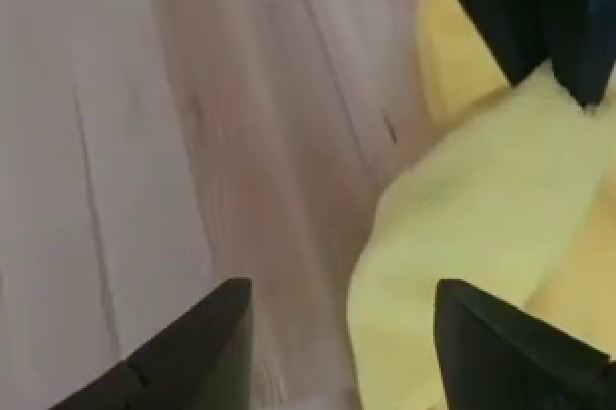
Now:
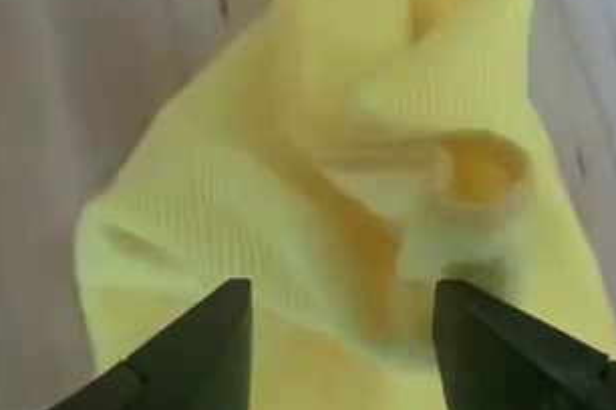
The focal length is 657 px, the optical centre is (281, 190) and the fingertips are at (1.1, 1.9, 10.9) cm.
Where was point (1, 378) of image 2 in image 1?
[288, 384]
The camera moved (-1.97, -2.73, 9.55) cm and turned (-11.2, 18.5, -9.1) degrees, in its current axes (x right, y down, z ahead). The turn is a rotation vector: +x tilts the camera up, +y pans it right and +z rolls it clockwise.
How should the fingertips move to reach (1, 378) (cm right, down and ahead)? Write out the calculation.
Same point in image 1: (288, 384)
Lens distortion: small
Without the rotation = (288, 384) rotated by (11.2, -18.5, 9.1) degrees = (51, 238)
Disparity in y = 238 - 378 = -140 px
Pixels from centre = 238 - 190 = 48 px
Depth = (focal length × move down - pixels from centre × move ahead) / disparity = (657 × (-2.73) - 48 × 9.55) / (-140) = (-1793.61 - 458.4) / (-140) = -2252.01 / (-140) = 16.1 cm
Right of the camera = (x - centre x) × depth / focal length = (1 - 281) × 16.1 / 657 = -6.9 cm
Down from the camera = (y - centre y) × depth / focal length = (378 - 190) × 16.1 / 657 = 4.6 cm
Offset = (right, down, depth) - fingertips = (-6.9, 4.6, 16.1) - (1.1, 1.9, 10.9) = (-8.0, 2.7, 5.2) cm
Between the fingers? no
